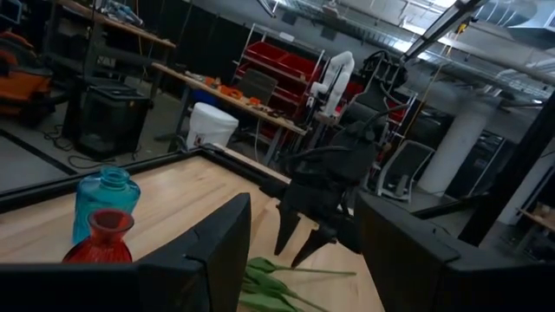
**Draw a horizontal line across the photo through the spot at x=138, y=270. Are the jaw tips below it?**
No.

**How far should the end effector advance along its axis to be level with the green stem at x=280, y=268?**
287 mm.

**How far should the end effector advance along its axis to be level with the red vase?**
112 mm.

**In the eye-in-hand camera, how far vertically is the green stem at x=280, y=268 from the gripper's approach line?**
Down: 281 mm.

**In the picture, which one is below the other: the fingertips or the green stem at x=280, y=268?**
The green stem at x=280, y=268.

